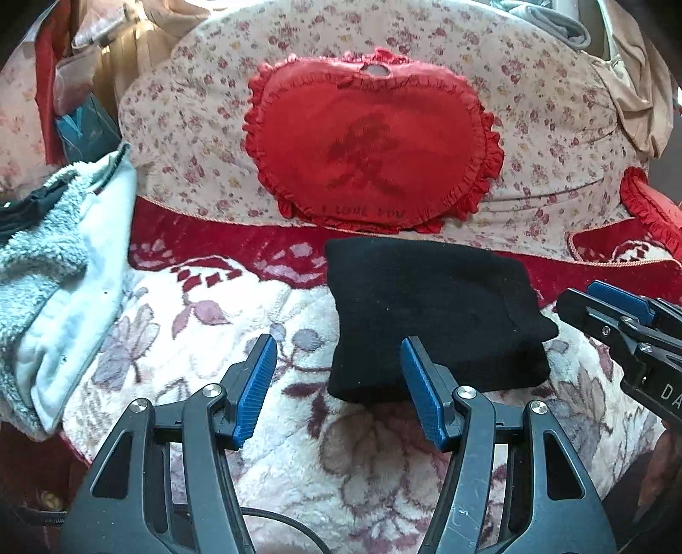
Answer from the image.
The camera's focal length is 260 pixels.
From this vantage point, how far off is point <374, 87> (mm)? Roughly is fine. Tell me briefly.
That's 294 millimeters.
Taking 200 millimeters as the threshold, is point <330, 107> beyond it from the camera? (yes/no)
Yes
Locate the floral blanket and estimate the distance from the camera (mm).
<239, 333>, 244 millimeters
